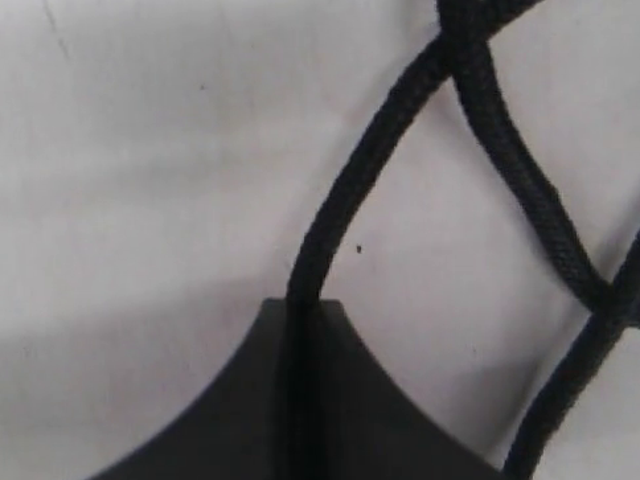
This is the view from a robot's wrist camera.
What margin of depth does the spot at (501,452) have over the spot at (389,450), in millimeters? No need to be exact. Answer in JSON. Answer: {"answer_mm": 87}
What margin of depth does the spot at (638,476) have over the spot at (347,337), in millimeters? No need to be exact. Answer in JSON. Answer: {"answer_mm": 67}
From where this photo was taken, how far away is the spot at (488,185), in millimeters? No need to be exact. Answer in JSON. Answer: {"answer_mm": 135}
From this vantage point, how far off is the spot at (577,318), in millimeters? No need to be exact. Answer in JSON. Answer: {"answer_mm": 150}
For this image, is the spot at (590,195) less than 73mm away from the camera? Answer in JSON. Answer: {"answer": false}
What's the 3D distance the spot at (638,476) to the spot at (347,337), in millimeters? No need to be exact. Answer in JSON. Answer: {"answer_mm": 107}
